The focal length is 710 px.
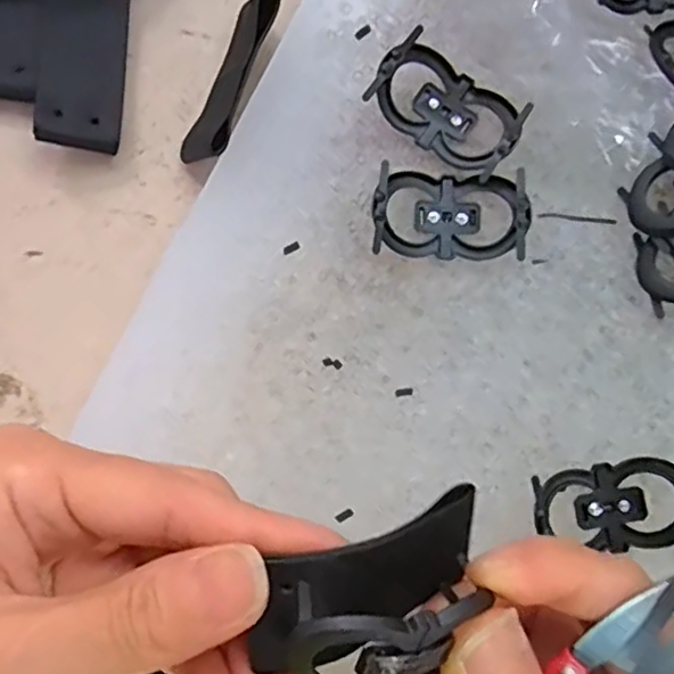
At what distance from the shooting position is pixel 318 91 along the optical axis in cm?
23.1

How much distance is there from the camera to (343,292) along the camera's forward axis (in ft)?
0.736

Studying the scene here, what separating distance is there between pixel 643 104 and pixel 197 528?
189mm

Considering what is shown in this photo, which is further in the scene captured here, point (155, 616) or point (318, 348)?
point (318, 348)

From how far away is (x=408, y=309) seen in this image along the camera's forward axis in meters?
0.224

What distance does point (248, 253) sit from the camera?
225 millimetres

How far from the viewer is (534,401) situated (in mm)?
222

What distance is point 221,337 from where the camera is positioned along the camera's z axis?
22.3 cm

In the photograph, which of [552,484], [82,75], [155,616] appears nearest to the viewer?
[155,616]

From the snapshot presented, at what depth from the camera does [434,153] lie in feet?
0.745

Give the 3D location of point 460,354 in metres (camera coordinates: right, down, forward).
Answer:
(0.039, 0.006, 0.223)

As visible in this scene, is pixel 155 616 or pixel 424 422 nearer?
pixel 155 616

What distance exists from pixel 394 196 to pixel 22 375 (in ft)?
0.459

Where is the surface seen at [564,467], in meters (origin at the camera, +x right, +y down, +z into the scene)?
(0.070, 0.040, 0.218)

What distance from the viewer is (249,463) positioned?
22.0 centimetres

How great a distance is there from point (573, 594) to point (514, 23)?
177mm

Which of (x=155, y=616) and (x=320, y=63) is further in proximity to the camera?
(x=320, y=63)

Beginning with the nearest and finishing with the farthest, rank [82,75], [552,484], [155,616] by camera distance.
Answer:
[155,616]
[552,484]
[82,75]

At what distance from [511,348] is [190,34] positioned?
0.158 metres

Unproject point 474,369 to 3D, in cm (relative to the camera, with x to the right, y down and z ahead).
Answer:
(4.3, 1.0, 22.2)

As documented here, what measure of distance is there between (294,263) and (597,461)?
4.44 inches

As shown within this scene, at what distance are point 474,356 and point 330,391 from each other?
0.152 ft

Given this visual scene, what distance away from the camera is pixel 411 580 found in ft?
0.510
